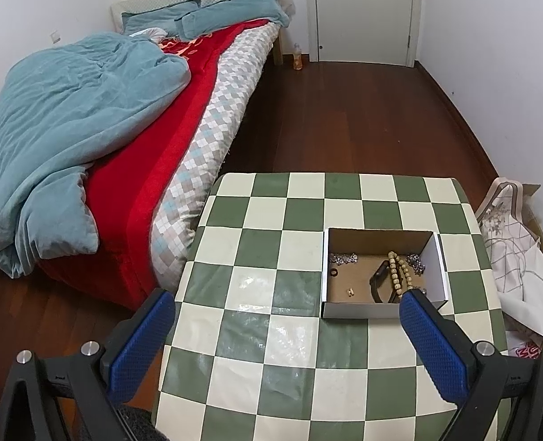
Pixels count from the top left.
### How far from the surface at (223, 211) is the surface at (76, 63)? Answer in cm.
Straight line: 97.0cm.

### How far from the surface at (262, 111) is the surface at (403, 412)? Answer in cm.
Straight line: 164.6cm.

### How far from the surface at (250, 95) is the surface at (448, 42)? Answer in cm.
Straight line: 145.9cm.

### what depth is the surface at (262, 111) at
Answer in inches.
63.3in, roughly.

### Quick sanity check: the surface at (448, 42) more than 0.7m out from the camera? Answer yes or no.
Yes

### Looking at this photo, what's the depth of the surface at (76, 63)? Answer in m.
Roughly 0.772m.

